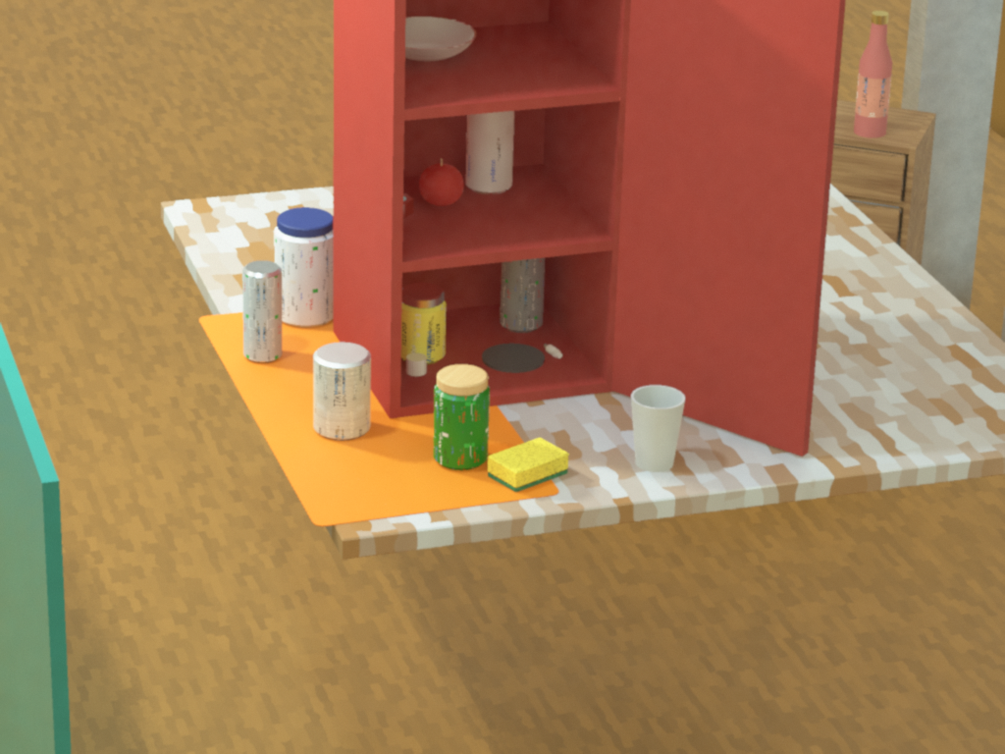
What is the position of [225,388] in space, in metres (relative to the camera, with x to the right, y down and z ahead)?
(-0.532, 0.022, 5.508)

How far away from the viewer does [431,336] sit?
3881mm

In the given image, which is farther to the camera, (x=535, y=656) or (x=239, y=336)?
(x=535, y=656)

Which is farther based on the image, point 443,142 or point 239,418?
point 239,418

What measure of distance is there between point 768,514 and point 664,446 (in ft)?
4.877

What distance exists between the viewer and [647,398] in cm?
368.4

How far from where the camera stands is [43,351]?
5632 millimetres

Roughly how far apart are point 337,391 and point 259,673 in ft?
3.328

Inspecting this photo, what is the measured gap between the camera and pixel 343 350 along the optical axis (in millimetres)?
3713

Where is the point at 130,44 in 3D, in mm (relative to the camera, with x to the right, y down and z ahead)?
(-944, -842, 7275)

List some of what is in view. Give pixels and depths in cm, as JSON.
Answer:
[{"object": "can", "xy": [342, 391], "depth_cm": 369.0}, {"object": "jar", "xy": [423, 321], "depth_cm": 386.9}]

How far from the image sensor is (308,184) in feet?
21.196

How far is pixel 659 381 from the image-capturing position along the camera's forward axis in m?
3.819

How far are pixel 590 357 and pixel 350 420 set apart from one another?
1.273 feet

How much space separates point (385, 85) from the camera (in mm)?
3622

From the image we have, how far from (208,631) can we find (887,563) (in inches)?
46.51

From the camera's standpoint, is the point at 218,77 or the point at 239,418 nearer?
the point at 239,418

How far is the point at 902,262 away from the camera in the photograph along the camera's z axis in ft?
14.133
